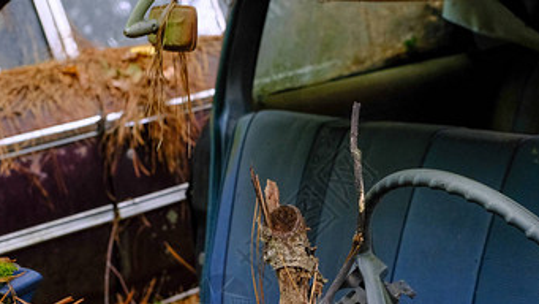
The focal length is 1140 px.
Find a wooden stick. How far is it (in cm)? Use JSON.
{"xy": [358, 178], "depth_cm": 155.7}
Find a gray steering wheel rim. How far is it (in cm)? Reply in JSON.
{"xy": [498, 209], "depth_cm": 150.3}
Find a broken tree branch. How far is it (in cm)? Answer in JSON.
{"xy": [359, 225], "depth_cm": 161.1}
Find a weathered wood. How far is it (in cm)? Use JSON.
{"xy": [293, 298], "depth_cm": 158.6}
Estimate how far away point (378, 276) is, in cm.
163.7
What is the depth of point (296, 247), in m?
1.576
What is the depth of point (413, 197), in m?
2.128
